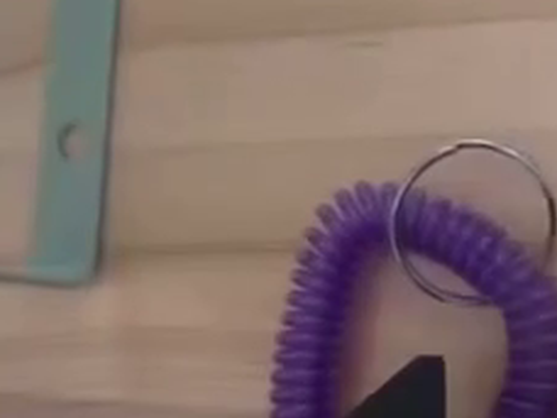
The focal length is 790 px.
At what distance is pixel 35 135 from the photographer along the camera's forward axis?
167 mm

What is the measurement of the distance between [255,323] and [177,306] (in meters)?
0.016

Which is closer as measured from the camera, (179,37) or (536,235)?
(536,235)

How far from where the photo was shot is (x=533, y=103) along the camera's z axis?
0.117m

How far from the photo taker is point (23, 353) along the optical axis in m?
0.160

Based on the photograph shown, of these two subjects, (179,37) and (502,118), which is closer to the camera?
(502,118)

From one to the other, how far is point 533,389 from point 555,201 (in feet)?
0.094

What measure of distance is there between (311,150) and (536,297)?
0.048 meters

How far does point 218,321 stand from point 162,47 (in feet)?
0.171

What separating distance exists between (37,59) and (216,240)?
0.057 m

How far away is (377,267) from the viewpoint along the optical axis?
12.6cm

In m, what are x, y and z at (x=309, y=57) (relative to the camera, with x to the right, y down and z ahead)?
(0.006, -0.026, 0.139)

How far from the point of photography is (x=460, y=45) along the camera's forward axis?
12.5 cm

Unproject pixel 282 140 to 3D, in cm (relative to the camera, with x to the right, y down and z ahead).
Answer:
(0.1, -1.1, 13.9)

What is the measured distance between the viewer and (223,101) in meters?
0.146

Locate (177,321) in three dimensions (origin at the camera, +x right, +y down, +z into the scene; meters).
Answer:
(-0.017, 0.020, 0.144)

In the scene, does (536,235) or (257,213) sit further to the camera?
(257,213)

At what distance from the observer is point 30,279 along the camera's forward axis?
0.162 meters

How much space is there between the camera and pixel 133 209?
0.497 ft

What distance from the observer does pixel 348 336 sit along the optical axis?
127mm

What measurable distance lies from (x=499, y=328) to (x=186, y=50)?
0.253 ft
